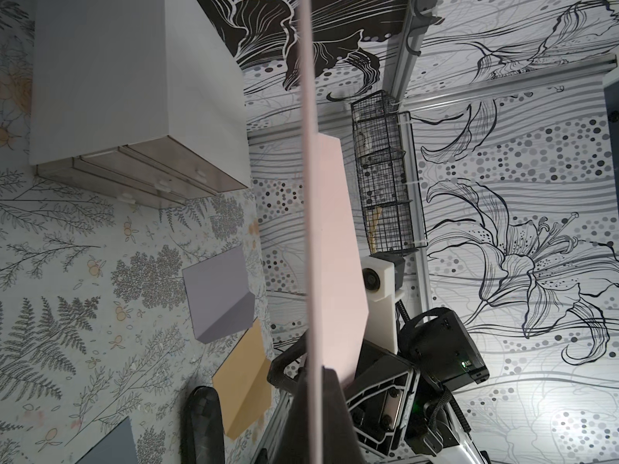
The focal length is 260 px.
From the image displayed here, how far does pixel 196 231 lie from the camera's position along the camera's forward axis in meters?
0.471

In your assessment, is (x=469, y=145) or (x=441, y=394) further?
(x=469, y=145)

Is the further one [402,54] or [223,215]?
[223,215]

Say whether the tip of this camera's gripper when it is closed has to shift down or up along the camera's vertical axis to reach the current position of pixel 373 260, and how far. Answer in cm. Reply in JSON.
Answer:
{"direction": "up", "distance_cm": 2.7}

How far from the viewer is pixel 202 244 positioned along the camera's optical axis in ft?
1.582

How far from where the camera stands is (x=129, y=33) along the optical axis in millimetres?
232

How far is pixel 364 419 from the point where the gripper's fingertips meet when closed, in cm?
13.5

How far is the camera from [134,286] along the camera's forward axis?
0.334 m

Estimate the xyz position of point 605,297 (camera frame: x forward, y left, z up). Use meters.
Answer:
(0.651, -0.757, -0.156)

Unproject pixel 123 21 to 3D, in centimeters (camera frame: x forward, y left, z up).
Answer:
(23.5, 16.5, 17.5)

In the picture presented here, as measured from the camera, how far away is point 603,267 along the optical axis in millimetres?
651

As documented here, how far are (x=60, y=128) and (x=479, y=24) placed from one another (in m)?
0.632

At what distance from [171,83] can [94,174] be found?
11.5 centimetres

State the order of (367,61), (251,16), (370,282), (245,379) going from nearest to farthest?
(370,282), (251,16), (367,61), (245,379)

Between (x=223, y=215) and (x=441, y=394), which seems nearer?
(x=441, y=394)

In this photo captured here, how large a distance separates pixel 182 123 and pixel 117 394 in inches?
11.32

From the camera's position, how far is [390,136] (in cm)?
71.7

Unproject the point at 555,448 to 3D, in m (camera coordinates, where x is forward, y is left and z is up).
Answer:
(0.686, -0.662, -0.546)

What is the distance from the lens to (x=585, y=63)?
2.068 feet

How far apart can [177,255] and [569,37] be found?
859 mm

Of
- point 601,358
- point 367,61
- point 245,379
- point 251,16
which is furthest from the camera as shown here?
point 601,358

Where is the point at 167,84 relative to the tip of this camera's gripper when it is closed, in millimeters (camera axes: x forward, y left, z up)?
(124, 119, 166)

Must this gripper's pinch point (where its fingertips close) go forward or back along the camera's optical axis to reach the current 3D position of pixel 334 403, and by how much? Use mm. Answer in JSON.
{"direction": "back", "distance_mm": 21}

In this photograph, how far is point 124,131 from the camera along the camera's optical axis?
222mm

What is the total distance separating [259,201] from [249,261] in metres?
0.226

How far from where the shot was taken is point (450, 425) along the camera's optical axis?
0.312 m

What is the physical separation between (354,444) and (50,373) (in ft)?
1.018
